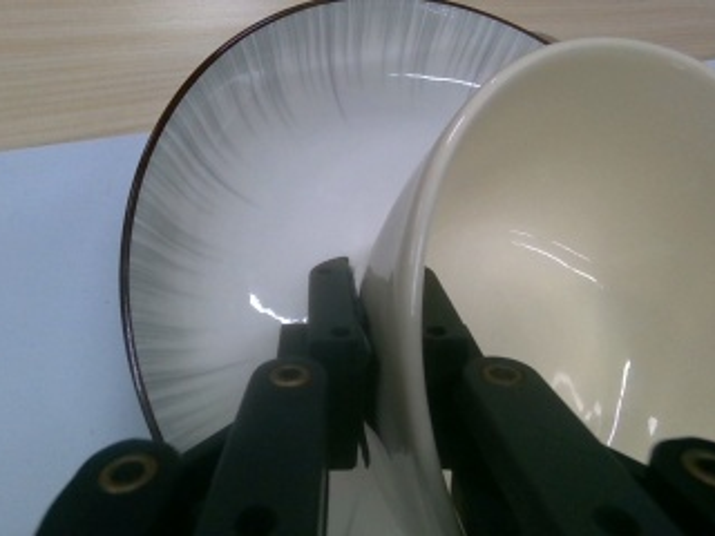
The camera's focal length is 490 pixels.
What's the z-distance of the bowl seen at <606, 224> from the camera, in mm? ~132 millimeters
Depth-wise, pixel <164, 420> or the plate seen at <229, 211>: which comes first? Pixel <164, 420>
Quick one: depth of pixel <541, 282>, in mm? ~139 millimeters
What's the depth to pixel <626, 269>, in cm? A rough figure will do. ~13 centimeters
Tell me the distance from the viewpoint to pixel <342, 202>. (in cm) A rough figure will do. ~15 centimeters
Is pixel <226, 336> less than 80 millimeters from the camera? No
